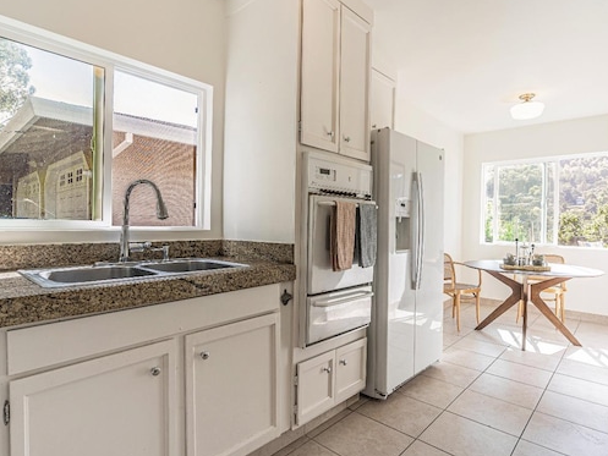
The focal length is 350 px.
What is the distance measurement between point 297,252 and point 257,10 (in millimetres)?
1425

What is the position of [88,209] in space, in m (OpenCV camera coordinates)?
(-1.14, -0.10, 1.80)

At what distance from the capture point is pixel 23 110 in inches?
62.6

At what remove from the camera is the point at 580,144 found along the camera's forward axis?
4.54 meters

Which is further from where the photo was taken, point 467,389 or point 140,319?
point 467,389

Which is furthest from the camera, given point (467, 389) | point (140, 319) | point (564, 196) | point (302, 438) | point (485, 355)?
point (564, 196)

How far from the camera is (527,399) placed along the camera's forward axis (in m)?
2.46

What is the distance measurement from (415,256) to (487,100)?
247 cm

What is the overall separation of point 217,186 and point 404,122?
8.54 feet

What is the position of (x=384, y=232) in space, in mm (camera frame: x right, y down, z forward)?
(523, 30, 2323)

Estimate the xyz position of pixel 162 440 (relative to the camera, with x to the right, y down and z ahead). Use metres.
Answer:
(-0.53, 0.79, 1.29)

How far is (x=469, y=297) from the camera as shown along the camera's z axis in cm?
518

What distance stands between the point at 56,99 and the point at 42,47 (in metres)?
0.24

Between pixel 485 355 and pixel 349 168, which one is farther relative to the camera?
pixel 485 355

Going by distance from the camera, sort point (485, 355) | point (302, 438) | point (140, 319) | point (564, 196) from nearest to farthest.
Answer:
point (140, 319), point (302, 438), point (485, 355), point (564, 196)

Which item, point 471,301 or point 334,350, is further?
point 471,301

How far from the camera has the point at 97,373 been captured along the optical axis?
1.11 metres

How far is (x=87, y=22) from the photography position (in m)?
1.66

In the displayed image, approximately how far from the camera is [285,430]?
1.79m

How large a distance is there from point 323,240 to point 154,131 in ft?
3.96

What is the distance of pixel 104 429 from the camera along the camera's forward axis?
1.13 meters

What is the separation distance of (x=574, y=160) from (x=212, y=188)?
4.77 meters

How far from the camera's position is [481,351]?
3.37 m
